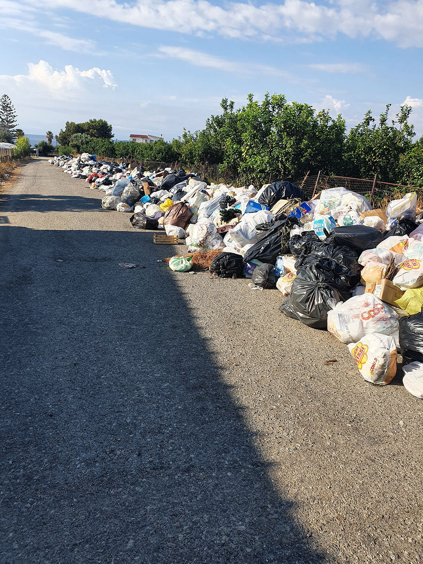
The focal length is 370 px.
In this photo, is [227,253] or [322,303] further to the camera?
[227,253]

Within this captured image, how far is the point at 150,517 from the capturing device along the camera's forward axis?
207 cm

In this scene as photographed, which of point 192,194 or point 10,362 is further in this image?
point 192,194

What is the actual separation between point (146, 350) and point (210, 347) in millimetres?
694

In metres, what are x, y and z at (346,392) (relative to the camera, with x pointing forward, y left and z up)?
(3.40, -1.25, -1.02)

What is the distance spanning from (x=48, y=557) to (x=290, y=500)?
4.47ft

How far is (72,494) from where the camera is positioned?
85.2 inches

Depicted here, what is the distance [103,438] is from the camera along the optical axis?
2600 millimetres

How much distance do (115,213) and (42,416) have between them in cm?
986

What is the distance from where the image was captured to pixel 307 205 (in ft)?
23.7

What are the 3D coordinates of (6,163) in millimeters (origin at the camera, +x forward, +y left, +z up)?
(26016, 14445, 8373)

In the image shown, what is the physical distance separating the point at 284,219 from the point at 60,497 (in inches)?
207

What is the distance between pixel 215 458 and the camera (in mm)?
2521

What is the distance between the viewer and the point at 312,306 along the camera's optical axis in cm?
449

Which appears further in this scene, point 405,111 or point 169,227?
point 405,111

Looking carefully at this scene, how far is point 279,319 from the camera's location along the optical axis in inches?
192

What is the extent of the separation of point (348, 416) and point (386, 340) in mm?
833

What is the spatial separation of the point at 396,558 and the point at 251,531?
773mm

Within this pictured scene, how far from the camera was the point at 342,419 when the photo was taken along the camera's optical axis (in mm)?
3037

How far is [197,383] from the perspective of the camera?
11.0 feet

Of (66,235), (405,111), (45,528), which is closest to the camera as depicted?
(45,528)

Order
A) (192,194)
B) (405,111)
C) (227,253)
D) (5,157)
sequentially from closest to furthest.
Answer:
(227,253), (192,194), (405,111), (5,157)

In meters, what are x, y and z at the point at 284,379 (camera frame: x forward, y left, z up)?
(3.53, -0.70, -0.93)
